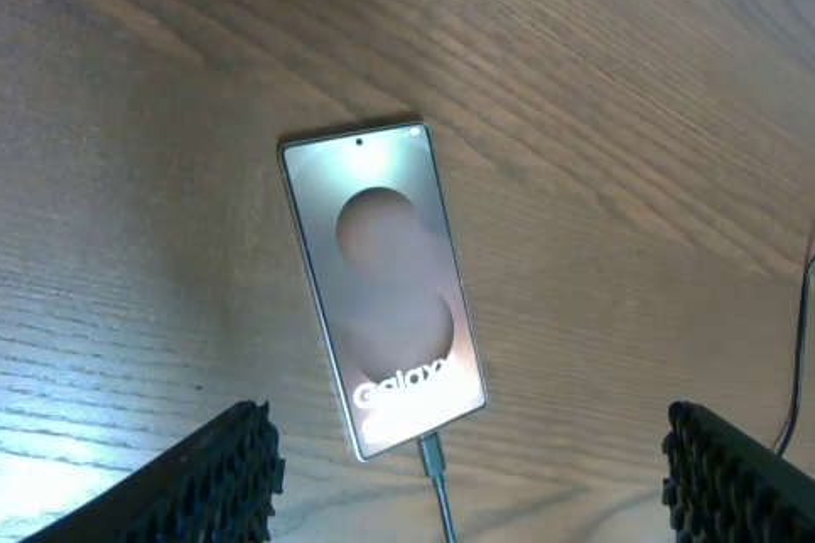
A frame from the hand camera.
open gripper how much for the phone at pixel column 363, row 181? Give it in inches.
Roughly 3.0 inches.
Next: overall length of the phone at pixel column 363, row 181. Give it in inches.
Roughly 6.3 inches.
